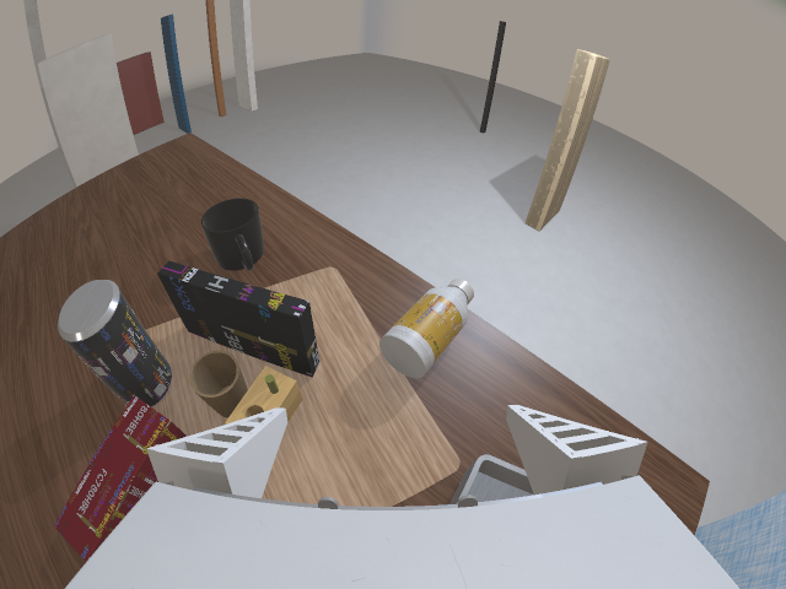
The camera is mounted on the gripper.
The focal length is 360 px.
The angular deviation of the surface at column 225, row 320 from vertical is 0 deg.
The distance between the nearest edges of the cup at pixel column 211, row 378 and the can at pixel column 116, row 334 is 1.9 inches.
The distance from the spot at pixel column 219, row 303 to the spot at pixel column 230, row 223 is 7.9 inches.
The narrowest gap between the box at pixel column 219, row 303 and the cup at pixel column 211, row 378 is 1.1 inches.
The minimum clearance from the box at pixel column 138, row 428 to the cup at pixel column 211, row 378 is 1.3 inches.
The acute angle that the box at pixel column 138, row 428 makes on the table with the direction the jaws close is 71 deg.
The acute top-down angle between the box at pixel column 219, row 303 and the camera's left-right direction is 16 deg.
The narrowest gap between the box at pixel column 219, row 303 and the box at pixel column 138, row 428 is 4.0 inches.
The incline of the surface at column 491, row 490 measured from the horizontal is 0 deg.
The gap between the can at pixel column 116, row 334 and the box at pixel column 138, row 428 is 0.4 inches.
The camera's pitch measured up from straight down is 43 deg.
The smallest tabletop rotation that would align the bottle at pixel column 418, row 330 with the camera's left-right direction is 53 deg.
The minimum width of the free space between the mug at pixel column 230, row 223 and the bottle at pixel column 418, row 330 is 6.9 inches.
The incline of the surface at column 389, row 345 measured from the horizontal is 90 deg.
